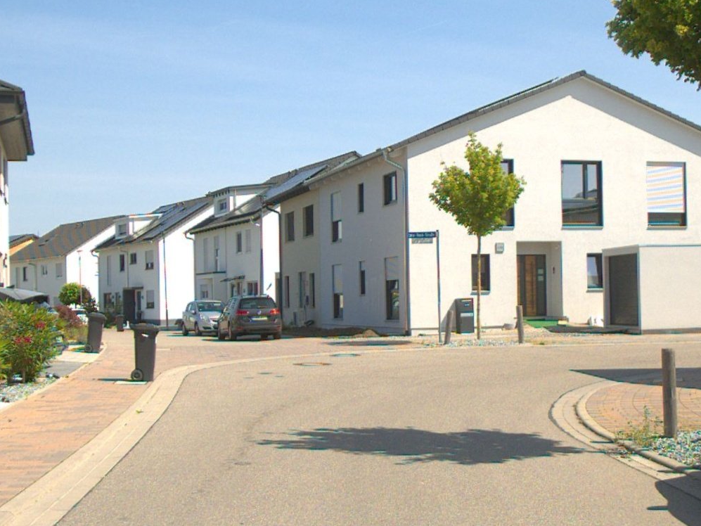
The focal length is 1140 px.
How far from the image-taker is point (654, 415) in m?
14.1

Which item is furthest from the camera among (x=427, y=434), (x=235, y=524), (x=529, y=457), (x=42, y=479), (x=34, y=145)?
(x=34, y=145)

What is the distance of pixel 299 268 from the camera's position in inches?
2065

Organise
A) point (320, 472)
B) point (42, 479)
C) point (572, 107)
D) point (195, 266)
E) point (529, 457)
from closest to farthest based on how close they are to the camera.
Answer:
point (42, 479)
point (320, 472)
point (529, 457)
point (572, 107)
point (195, 266)

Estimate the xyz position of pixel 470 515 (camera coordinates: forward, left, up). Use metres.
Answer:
(8.01, -0.85, -1.71)

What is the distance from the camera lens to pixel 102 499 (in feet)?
28.1

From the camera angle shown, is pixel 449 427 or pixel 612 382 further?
pixel 612 382

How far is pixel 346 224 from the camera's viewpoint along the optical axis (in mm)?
44803

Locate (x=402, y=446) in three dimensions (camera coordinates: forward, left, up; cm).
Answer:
(1182, -55, -182)

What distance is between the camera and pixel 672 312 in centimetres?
3440

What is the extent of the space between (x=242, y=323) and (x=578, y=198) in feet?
40.6

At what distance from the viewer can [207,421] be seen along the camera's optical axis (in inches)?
547

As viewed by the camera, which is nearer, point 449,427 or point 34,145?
point 449,427

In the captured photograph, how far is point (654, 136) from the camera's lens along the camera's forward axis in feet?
133

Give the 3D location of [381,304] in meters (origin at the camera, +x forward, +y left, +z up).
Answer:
(40.75, -1.13, -1.42)

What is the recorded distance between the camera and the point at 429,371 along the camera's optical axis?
2224 cm

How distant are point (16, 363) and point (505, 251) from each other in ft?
75.4

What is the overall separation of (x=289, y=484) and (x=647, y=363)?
52.9ft

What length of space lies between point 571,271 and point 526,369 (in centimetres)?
1716

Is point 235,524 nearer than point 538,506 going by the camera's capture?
Yes

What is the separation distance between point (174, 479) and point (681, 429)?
5.66 metres

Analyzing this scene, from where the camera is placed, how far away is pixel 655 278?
1355 inches

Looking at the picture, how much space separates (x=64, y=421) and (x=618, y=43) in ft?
24.9
